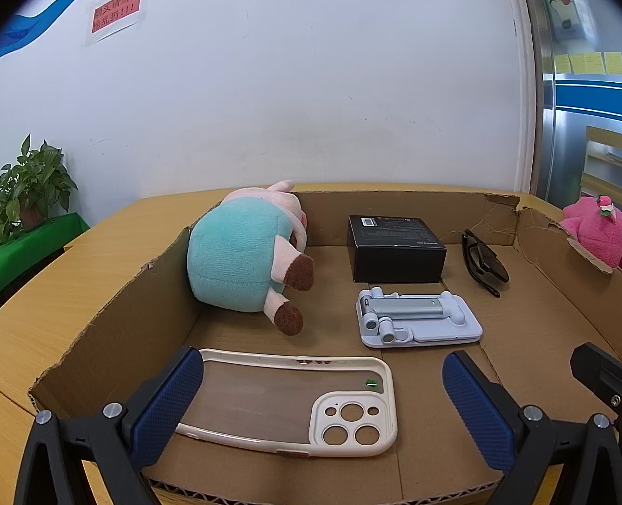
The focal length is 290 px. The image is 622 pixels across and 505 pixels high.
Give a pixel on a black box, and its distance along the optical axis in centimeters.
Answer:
(395,248), 28.2 centimeters

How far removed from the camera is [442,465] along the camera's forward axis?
0.116 metres

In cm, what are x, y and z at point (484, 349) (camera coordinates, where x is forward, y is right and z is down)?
(19.6, 14.3, 7.9)

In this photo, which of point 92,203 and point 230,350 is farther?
point 92,203

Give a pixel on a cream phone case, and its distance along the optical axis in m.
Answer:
[291, 401], 0.171 m

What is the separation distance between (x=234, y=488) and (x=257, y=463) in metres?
0.021

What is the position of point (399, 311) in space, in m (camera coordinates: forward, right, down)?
(0.219, 0.071, 0.048)

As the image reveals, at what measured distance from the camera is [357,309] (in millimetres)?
239

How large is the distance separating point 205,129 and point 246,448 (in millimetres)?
830

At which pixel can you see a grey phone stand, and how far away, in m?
(418,317), 0.218 m

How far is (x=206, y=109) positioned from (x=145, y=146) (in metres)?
0.242

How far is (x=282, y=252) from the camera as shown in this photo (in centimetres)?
21.3

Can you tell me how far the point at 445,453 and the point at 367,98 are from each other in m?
0.813

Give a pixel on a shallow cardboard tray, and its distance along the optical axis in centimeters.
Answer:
(101, 334), 12.8 centimeters

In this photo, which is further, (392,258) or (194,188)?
(194,188)

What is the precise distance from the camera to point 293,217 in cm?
26.7

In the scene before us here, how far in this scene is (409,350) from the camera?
20.7cm

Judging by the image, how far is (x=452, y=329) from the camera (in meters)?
0.206

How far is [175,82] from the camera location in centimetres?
68.4

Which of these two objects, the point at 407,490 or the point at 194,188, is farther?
the point at 194,188

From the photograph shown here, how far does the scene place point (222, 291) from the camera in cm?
21.8
